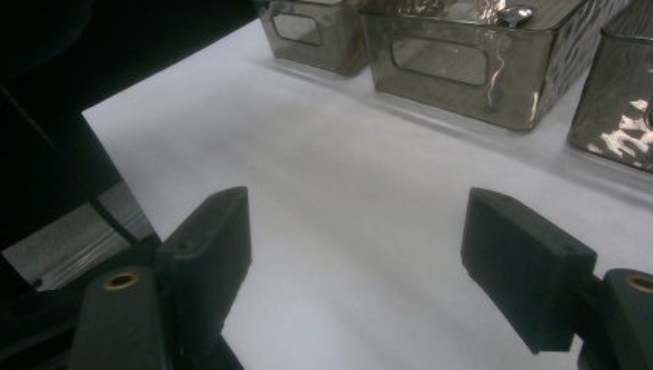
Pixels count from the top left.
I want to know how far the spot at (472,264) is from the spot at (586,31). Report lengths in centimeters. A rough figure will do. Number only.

23

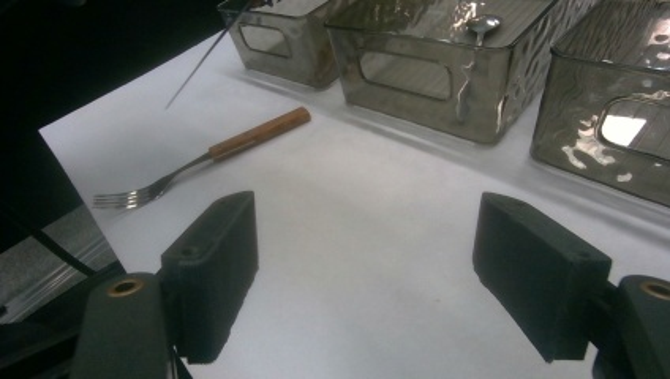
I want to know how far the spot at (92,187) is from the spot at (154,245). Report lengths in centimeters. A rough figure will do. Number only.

13

